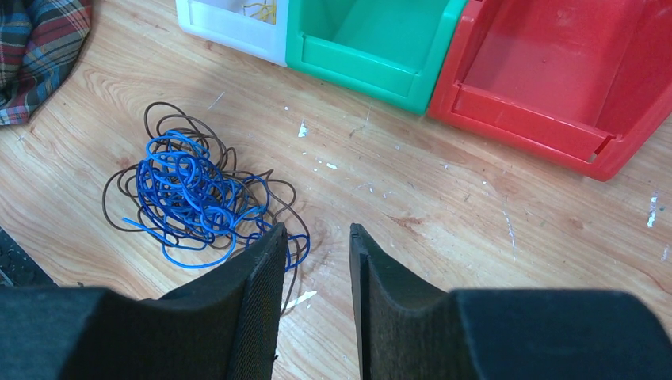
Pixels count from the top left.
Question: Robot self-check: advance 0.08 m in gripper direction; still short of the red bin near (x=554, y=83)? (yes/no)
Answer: yes

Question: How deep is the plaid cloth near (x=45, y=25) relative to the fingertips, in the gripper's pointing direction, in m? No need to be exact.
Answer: 0.27 m

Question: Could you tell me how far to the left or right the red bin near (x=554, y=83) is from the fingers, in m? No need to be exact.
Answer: right: 0.17 m

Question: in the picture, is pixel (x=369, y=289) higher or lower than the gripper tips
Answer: lower

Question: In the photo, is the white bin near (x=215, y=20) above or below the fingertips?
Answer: above

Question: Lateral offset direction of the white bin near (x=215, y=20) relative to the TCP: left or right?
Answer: left

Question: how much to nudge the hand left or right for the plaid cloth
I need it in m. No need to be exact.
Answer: left: 0.29 m

